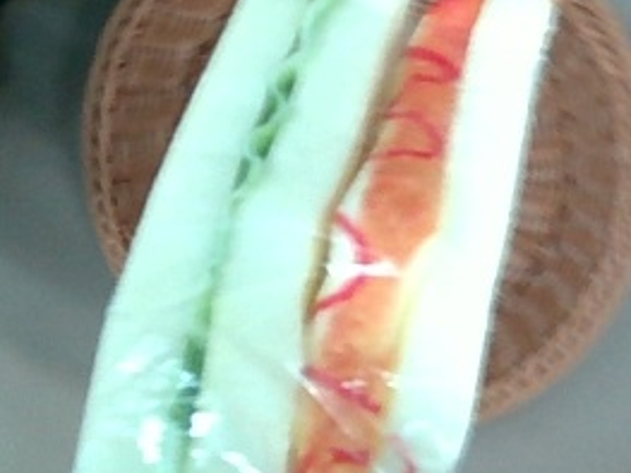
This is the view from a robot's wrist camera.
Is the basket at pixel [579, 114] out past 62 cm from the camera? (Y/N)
N
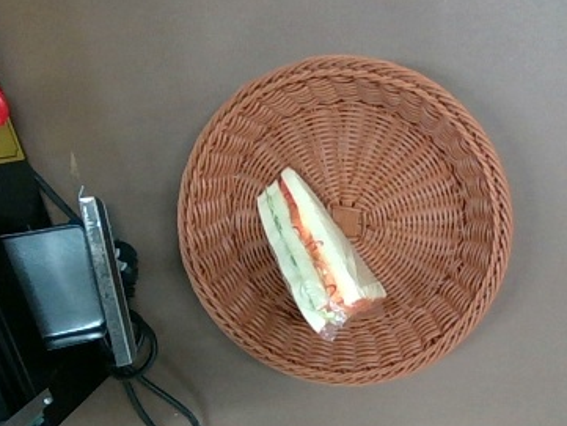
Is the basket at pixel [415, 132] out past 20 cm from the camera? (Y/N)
Y
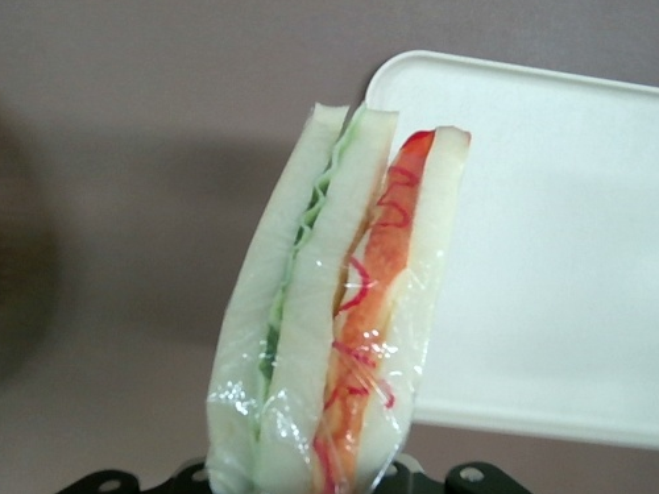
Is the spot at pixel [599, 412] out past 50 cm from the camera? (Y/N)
N
